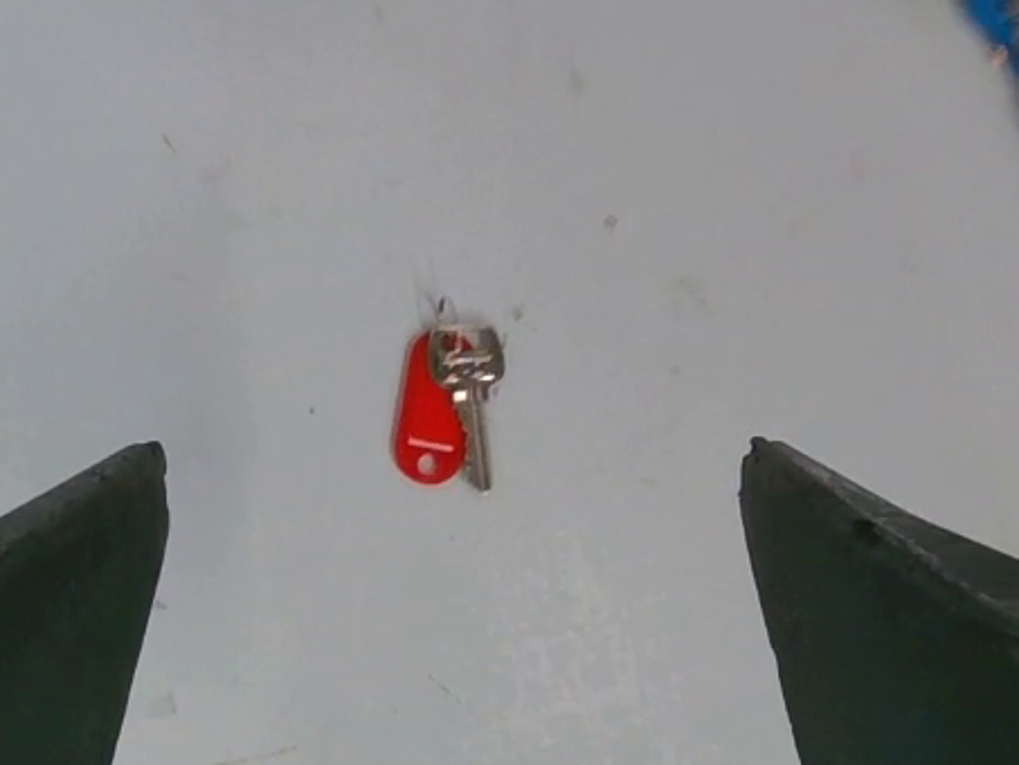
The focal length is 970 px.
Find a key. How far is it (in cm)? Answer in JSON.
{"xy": [469, 349], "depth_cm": 30.8}
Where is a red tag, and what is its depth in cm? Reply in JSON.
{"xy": [428, 439], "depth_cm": 30.1}
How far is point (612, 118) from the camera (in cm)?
34.2
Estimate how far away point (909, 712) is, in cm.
9.3
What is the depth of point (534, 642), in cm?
30.1
